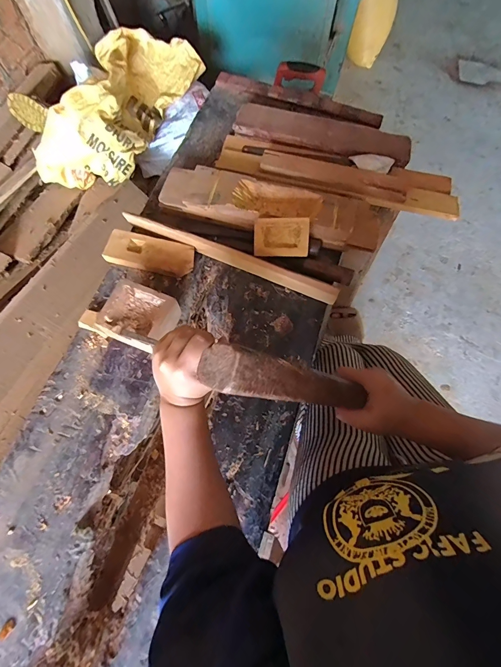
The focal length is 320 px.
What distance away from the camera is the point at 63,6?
1.120 m

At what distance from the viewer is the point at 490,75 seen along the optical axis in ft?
6.462

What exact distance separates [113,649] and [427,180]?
3.052 feet

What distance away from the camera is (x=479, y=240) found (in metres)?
1.499

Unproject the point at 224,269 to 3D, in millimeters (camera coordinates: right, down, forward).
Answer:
(-49, -118, 595)

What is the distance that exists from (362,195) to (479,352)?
1.021 m

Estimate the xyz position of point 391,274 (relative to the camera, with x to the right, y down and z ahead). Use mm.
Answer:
(618, -258, 1416)

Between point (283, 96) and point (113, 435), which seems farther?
point (283, 96)

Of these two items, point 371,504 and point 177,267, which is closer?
point 371,504

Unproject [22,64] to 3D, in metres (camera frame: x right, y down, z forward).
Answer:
(-0.891, -1.052, 1.260)

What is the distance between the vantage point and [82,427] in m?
0.498

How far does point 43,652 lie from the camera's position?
41.9 cm

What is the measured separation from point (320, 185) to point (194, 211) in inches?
10.18

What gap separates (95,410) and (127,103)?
115.6cm

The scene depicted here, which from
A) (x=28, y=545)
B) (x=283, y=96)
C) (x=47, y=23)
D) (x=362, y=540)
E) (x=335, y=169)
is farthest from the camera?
(x=47, y=23)

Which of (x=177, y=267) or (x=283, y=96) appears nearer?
(x=177, y=267)

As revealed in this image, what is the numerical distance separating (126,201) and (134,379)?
75.8 cm

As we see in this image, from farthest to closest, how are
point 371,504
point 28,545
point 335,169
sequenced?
point 335,169
point 28,545
point 371,504

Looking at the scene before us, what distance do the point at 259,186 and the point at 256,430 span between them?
0.442 metres

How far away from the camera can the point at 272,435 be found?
0.498 metres

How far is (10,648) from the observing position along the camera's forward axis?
0.407 meters

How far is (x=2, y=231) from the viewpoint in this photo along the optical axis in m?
1.181

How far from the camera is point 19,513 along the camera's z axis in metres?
0.459
